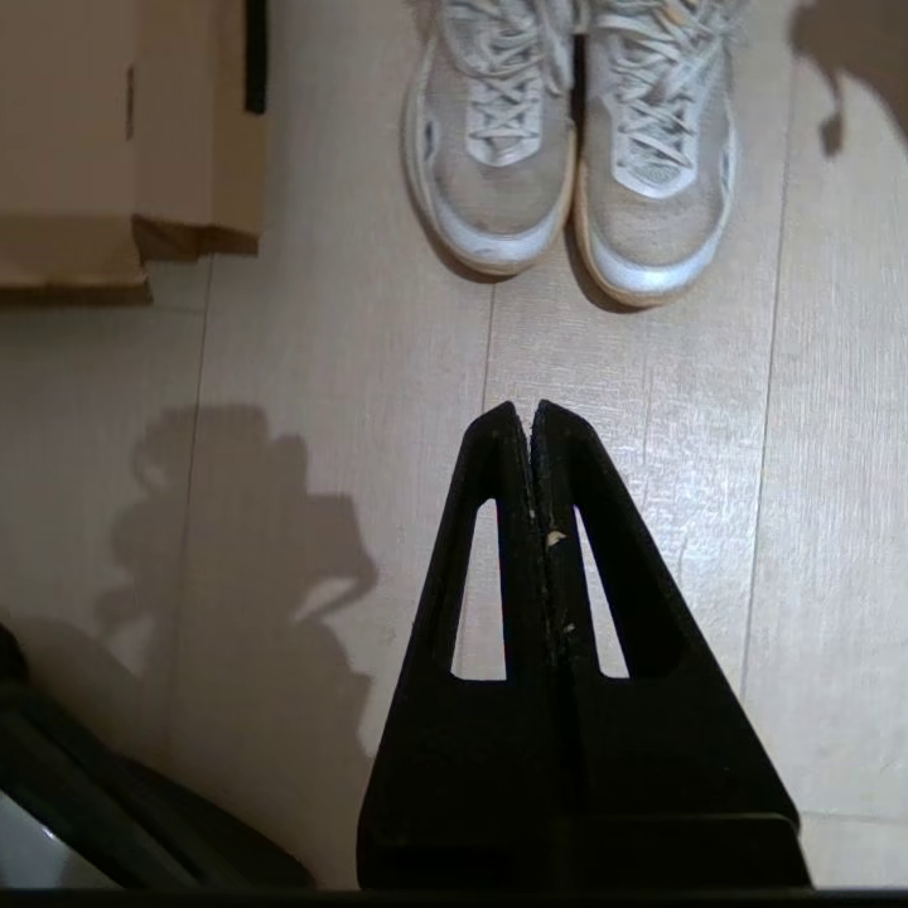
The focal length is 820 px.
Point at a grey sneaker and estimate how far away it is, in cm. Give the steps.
Position in the image: (487, 128)
Edge pixels: (402, 137), (574, 137)
Size in the image = 574 - 402 = 172 px
Real size: about 12.0 cm
Depth = focal length * real size / size in the image = 820 * 12.0 / 172 = 57.2 cm
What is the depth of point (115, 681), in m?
0.585
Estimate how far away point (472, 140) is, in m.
0.537
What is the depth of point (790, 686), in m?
0.586
